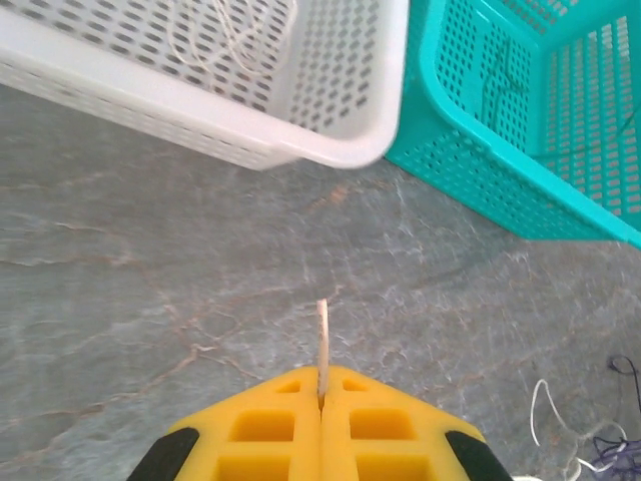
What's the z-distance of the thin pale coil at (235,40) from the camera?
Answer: 0.292 metres
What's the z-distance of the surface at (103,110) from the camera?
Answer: 0.218 metres
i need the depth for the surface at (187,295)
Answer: 0.237 metres
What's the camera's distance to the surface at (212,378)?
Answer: 0.232 metres
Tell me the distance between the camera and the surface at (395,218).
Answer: 0.325 metres
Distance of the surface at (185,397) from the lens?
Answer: 0.223 metres
